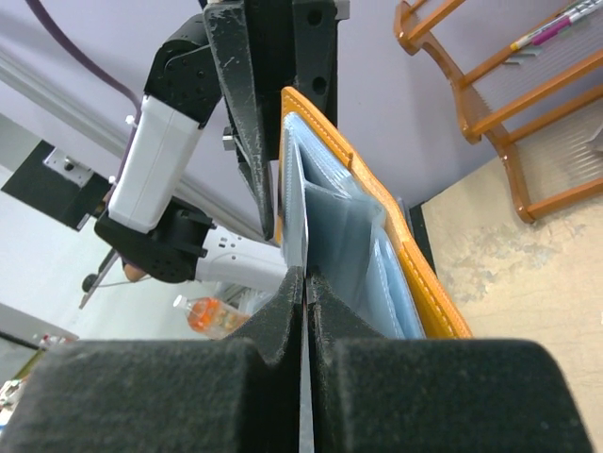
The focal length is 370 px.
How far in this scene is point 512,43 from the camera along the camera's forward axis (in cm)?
49.3

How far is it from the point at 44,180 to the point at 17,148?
6.867ft

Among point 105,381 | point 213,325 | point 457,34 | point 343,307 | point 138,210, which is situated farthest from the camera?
point 213,325

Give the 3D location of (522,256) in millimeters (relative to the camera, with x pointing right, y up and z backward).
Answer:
(293, -34, -501)

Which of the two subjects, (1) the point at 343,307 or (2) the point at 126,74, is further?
(2) the point at 126,74

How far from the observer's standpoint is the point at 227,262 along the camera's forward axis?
476 mm

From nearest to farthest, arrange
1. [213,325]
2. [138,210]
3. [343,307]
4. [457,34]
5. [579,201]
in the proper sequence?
[343,307]
[138,210]
[579,201]
[457,34]
[213,325]

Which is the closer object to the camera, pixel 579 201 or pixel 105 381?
pixel 105 381

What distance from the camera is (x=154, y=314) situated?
2718 mm

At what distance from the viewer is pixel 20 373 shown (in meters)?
2.22

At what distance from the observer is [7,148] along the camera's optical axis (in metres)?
2.61

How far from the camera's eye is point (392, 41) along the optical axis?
0.57 m

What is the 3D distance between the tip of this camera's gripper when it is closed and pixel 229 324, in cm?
78.5

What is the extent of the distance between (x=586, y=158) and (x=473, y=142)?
170 mm

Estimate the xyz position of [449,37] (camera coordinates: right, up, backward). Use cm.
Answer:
(20.9, 28.5, -53.8)

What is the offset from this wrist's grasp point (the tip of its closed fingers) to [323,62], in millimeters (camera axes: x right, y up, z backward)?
(10, 106, -48)

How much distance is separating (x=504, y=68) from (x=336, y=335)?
0.56 metres

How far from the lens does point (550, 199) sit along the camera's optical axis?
18.97 inches

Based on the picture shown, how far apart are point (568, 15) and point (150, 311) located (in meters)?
2.83

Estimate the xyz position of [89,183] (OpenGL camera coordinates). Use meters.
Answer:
(-0.669, 0.146, -1.121)

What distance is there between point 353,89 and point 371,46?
0.07 metres

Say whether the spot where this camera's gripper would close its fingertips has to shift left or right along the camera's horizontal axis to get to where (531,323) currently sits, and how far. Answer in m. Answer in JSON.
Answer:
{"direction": "right", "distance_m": 0.273}

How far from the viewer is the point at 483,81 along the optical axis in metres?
0.53

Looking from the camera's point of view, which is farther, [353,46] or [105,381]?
[353,46]

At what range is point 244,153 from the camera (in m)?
0.21

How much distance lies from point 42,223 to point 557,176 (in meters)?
2.96

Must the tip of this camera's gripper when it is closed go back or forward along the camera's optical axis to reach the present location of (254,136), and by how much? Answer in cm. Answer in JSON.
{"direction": "forward", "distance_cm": 5.0}
